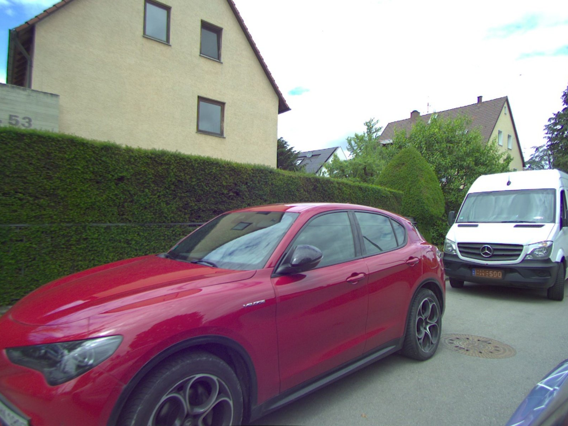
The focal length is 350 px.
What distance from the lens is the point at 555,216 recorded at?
278 inches

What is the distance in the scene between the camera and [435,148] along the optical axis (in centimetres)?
1577

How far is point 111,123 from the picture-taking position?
11074mm

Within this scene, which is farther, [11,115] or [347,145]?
[347,145]

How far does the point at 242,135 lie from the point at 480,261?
10.0 metres

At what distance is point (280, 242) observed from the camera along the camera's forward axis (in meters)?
3.97

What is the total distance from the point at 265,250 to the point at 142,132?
932cm

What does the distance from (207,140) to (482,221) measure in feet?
31.2

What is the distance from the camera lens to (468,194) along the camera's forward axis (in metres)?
8.57

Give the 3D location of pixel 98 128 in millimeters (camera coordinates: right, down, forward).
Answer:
(-5872, -2576, 10825)

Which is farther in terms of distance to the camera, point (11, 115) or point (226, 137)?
point (226, 137)

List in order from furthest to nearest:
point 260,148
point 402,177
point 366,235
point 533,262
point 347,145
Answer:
point 347,145
point 260,148
point 402,177
point 533,262
point 366,235

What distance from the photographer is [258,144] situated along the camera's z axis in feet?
48.8

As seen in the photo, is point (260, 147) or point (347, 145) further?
point (347, 145)

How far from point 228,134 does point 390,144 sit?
7878mm

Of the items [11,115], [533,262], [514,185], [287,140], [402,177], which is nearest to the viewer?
[533,262]

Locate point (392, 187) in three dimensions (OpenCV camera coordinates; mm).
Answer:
(3890, -870, 12953)

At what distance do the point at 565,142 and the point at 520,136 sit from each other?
3.34 metres

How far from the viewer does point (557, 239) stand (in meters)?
6.55

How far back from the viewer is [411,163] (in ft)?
41.9

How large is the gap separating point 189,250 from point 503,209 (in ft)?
26.1

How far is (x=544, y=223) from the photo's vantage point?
22.4ft

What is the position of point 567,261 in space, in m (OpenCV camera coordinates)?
(5.47, 0.89, 7.13)
